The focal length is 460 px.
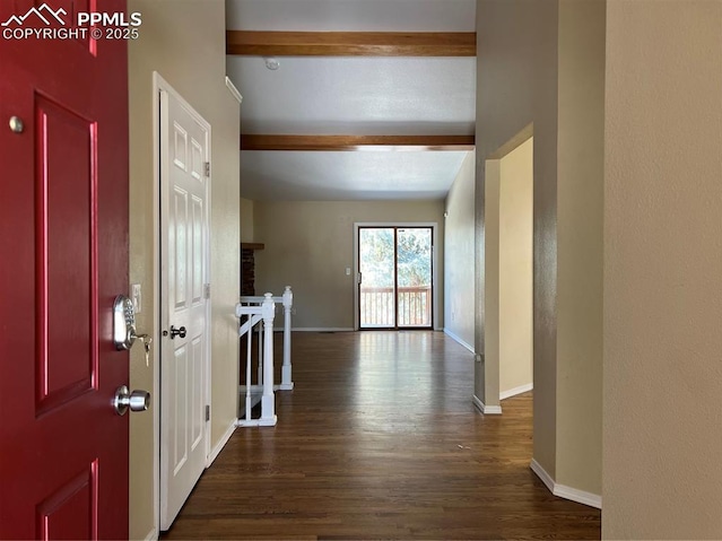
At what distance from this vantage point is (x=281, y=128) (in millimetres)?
5748

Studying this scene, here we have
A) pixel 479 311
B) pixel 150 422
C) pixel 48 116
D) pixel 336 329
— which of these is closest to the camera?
pixel 48 116

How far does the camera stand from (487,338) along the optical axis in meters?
3.81

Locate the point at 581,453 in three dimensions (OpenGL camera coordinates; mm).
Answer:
(1160, -964, -2397)

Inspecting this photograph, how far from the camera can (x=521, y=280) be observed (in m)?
4.50

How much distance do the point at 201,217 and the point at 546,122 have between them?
79.7 inches

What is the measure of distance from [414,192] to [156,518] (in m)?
7.14

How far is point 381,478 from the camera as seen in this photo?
2613 millimetres

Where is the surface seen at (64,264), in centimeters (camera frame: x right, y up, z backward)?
(-53, 1, -82)

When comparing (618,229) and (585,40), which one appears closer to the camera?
(618,229)

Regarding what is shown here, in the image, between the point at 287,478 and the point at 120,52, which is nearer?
the point at 120,52

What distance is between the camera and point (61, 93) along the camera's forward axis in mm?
799

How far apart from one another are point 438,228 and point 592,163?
6.47 meters

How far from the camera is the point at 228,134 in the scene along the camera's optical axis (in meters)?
3.25

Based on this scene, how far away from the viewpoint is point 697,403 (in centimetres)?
79

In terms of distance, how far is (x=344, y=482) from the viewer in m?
2.55

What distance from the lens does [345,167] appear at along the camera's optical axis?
7.27 meters

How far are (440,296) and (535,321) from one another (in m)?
5.99

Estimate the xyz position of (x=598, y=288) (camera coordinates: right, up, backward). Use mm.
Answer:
(1225, -94, -2350)

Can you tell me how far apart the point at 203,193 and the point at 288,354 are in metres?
2.40

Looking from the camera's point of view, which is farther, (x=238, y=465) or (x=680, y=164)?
(x=238, y=465)

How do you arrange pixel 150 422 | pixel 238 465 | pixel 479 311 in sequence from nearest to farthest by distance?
pixel 150 422 < pixel 238 465 < pixel 479 311

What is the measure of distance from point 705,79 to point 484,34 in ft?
11.1
